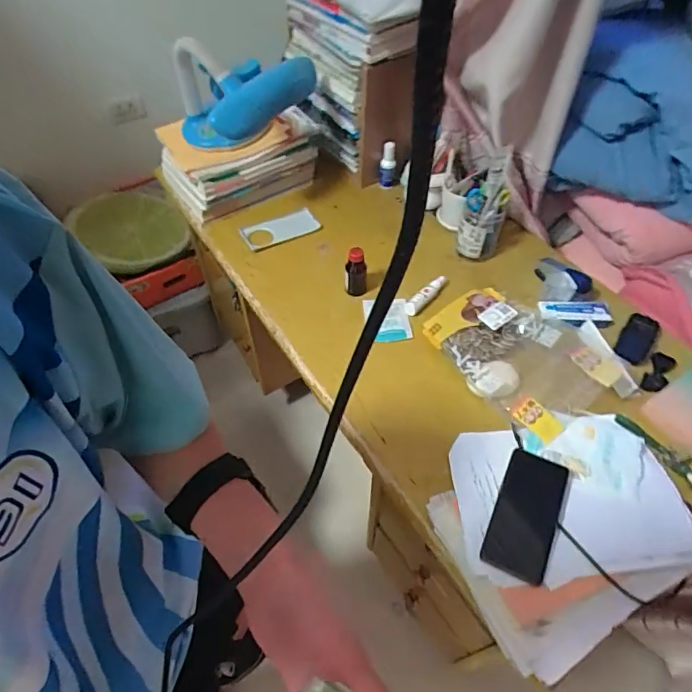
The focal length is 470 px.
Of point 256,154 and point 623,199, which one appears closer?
point 623,199

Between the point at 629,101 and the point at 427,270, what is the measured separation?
0.509 metres

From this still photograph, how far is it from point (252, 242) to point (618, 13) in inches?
40.20

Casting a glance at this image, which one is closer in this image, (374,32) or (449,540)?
(449,540)

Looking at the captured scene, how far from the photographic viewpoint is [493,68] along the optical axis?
3.181ft

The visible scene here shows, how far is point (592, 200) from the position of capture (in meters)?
1.057

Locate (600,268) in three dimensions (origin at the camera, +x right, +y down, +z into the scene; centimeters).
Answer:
(67.3, -20.5, 125.5)

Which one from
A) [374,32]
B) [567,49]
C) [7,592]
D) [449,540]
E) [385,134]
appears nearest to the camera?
[7,592]

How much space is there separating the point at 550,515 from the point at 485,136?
729 mm

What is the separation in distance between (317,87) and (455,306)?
678 mm

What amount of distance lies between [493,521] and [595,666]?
102.7 cm

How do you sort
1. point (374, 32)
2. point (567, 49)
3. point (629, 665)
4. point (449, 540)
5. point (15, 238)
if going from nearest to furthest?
point (15, 238) → point (449, 540) → point (567, 49) → point (374, 32) → point (629, 665)

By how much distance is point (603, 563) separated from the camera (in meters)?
0.601

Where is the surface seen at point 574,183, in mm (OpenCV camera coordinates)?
(510, -364, 1059)

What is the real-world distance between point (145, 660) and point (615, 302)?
993 mm

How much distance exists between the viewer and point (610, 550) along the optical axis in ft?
1.991

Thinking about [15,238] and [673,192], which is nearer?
[15,238]

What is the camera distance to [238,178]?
43.48 inches

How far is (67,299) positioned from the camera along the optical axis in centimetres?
27.5

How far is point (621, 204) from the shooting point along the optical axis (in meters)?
1.019

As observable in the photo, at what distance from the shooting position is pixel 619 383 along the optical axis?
2.531ft

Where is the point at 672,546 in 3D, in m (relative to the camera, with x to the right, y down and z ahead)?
(0.420, 0.258, 0.609)

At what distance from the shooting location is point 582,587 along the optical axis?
58.7 cm
